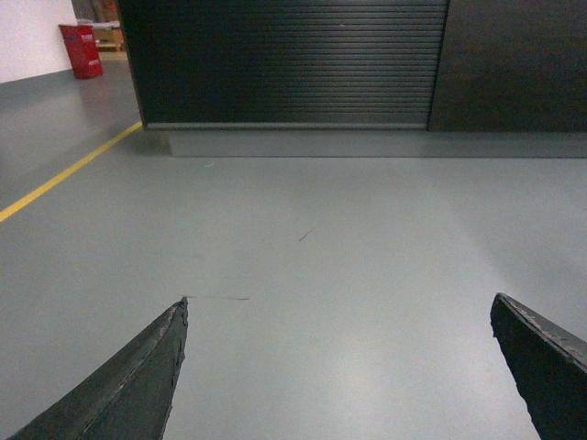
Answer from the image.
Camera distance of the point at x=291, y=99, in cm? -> Roughly 171.0 cm from the viewpoint.
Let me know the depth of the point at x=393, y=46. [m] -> About 1.557 m from the camera.
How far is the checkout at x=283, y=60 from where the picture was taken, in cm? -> Its depth is about 162.4 cm.
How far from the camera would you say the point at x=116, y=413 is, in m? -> Its depth is about 0.069 m.
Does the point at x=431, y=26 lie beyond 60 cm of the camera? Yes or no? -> Yes.
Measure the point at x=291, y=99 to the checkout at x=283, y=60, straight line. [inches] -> Approximately 6.8 in.
